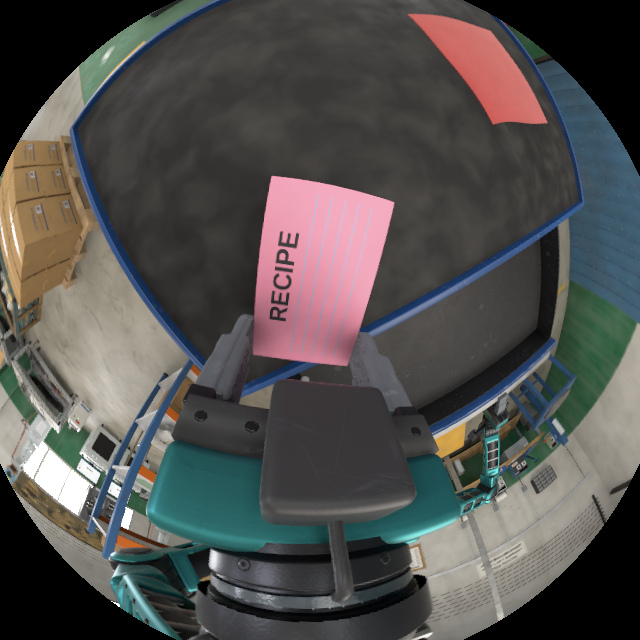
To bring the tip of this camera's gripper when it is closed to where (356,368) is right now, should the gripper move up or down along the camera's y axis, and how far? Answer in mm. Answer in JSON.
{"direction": "down", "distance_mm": 20}

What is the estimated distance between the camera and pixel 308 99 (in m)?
0.104

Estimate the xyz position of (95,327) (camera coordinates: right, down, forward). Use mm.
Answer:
(-2106, 70, 1172)

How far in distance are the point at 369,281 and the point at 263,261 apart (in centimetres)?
7.0

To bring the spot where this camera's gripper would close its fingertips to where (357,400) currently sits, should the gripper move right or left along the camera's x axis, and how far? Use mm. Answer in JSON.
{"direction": "right", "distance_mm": 21}

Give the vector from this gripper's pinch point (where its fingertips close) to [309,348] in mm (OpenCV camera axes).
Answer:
(4, 7, 1)

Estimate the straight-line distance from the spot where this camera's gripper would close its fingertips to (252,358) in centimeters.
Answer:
8.7

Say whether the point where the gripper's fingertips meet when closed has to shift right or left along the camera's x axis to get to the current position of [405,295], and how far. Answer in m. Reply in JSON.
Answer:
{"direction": "right", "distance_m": 0.094}

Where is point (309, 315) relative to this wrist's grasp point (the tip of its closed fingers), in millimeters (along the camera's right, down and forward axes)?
(4, -18, -12)

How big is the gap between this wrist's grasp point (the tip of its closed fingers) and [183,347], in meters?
0.139

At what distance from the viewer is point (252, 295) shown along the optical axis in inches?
7.17

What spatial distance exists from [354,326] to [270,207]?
3.88 inches

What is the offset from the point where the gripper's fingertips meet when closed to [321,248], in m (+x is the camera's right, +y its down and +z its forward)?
(0.013, -0.058, -0.033)

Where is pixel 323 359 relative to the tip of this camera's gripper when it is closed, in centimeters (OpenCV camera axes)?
(1.4, 1.6, 0.7)

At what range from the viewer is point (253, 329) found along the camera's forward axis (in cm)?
14.9

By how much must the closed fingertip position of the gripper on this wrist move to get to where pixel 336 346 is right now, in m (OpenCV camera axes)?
(0.024, 0.005, 0.002)

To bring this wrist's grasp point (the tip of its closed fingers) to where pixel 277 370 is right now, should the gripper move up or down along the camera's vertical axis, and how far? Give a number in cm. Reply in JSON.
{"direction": "down", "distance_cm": 4.1}

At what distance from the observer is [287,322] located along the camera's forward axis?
0.482ft

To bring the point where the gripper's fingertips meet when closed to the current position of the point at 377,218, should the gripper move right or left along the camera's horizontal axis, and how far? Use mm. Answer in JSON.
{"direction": "right", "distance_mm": 47}

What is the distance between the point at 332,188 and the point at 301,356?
0.120 metres
